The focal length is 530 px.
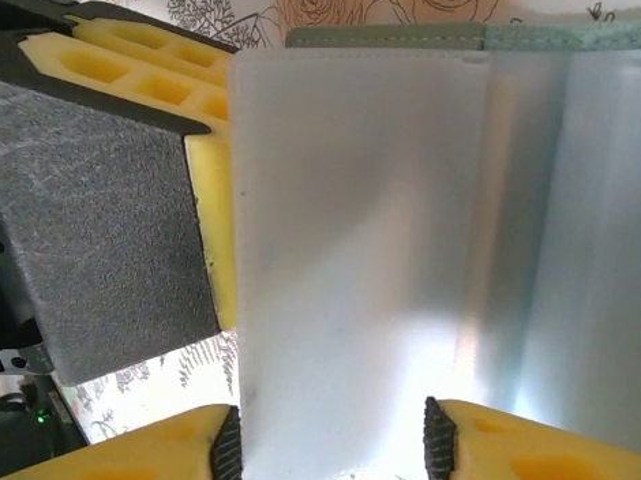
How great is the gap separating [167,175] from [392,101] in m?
0.037

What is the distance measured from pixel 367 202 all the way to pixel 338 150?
1.2 cm

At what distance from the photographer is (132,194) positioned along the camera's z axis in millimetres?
79

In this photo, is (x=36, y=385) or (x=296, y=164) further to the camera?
(x=36, y=385)

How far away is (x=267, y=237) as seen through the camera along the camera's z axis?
0.273ft

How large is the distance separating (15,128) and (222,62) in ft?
0.149

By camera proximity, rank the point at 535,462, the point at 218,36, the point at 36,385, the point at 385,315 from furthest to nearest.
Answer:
the point at 36,385
the point at 218,36
the point at 385,315
the point at 535,462

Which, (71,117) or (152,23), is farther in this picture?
(152,23)

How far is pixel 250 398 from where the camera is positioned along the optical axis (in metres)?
0.092

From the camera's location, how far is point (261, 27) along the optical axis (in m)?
0.158

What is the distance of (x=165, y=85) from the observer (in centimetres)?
9.0

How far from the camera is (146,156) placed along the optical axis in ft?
0.250

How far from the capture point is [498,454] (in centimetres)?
7.0

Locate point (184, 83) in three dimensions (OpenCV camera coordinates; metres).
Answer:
(-0.023, -0.027, 0.091)

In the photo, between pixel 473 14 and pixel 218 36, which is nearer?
pixel 473 14

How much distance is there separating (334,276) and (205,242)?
0.024 m

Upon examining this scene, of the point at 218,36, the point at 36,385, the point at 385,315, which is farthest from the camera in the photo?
the point at 36,385

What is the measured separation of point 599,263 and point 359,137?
4.8cm

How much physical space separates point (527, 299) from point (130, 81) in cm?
8.3

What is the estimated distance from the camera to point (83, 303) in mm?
89

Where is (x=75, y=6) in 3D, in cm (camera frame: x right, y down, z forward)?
(-5.0, -4.8, 10.8)

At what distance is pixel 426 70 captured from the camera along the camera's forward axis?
8.7cm

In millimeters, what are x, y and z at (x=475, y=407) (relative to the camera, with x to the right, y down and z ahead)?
(25, 26, 85)
